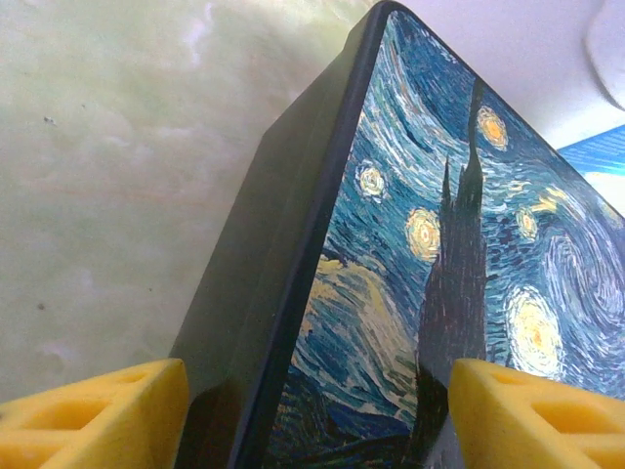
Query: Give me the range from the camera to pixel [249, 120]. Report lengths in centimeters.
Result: It's 19 cm away.
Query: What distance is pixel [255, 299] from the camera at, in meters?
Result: About 0.09 m.
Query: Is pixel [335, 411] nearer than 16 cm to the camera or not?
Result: yes
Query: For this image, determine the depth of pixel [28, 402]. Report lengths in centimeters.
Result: Maybe 7 cm.
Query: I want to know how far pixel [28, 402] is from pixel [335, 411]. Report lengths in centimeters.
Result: ~6 cm
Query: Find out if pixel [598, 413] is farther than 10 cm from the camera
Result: no
